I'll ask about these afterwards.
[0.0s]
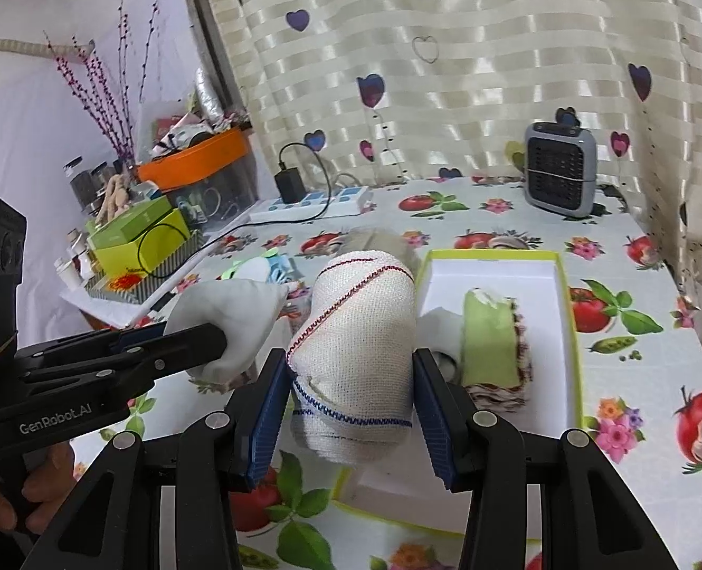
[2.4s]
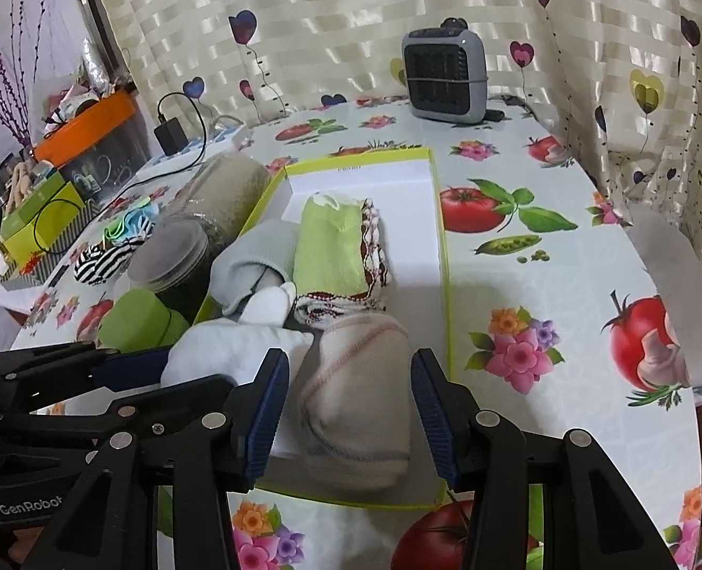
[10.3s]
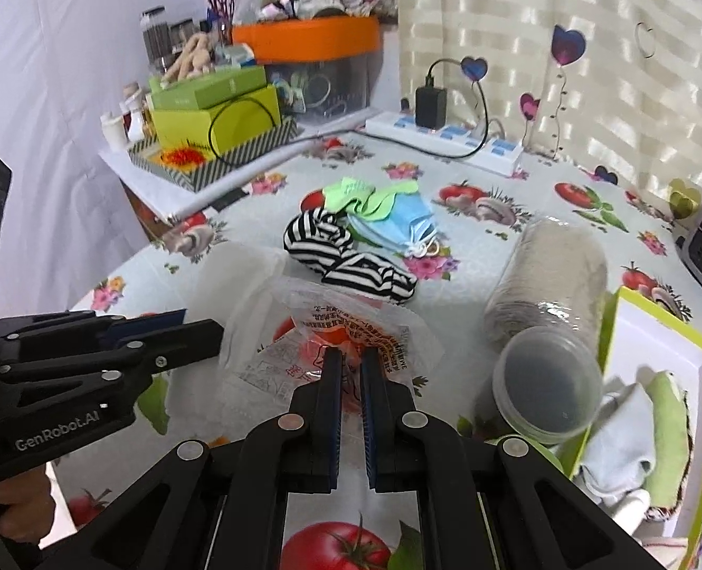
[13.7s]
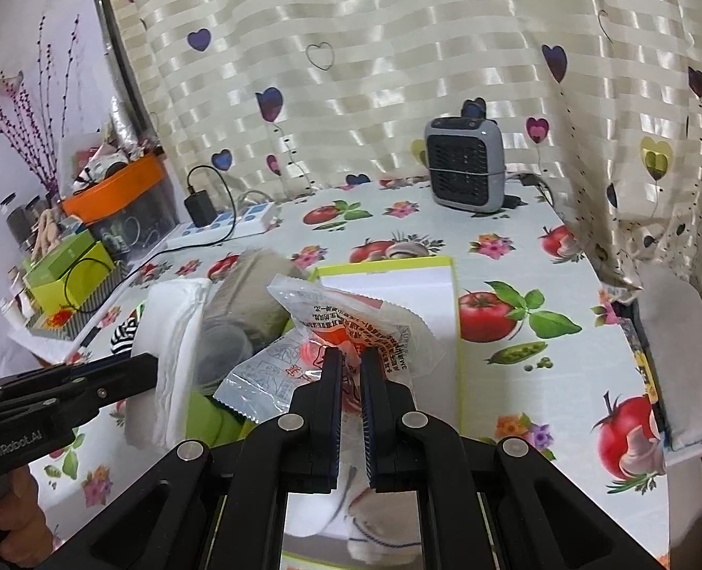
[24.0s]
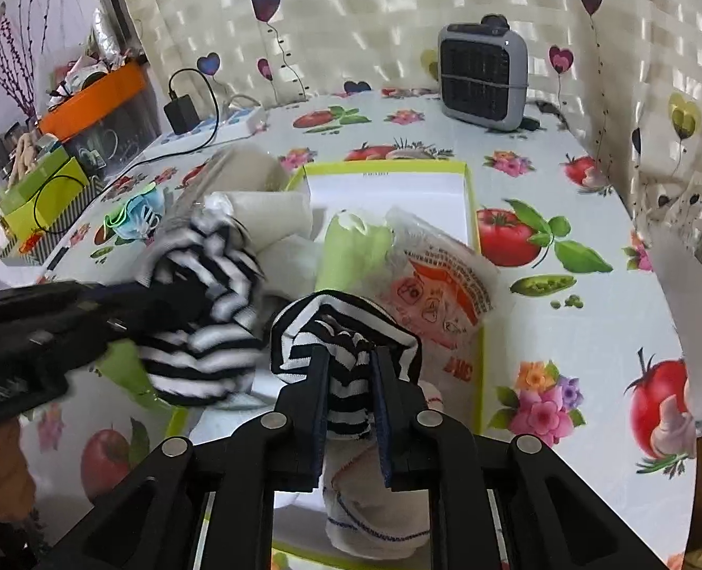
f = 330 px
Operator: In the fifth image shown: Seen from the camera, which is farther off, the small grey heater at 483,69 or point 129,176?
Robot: Point 129,176.
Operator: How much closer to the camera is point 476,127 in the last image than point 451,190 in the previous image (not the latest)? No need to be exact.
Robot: 0.07 m.
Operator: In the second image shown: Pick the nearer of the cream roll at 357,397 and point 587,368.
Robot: The cream roll at 357,397.
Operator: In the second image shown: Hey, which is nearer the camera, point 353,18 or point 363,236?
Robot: Point 363,236.
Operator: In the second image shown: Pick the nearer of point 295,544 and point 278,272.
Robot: Point 295,544.
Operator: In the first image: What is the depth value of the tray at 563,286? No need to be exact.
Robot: Approx. 0.27 m.
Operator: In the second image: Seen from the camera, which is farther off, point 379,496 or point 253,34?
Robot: Point 253,34.
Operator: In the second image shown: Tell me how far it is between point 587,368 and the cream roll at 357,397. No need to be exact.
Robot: Approx. 0.13 m.
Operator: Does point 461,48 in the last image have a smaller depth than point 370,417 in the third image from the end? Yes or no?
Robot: No.
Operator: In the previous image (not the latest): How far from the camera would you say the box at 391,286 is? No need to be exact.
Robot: Approx. 0.35 m.
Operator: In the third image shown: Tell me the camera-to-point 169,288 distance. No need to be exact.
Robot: Approx. 0.29 m.
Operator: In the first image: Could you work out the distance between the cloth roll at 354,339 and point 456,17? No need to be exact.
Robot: Approx. 0.59 m.
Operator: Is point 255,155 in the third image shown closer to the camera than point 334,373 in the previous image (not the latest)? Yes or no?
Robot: No.
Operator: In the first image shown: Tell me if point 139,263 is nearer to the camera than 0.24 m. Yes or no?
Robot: No.
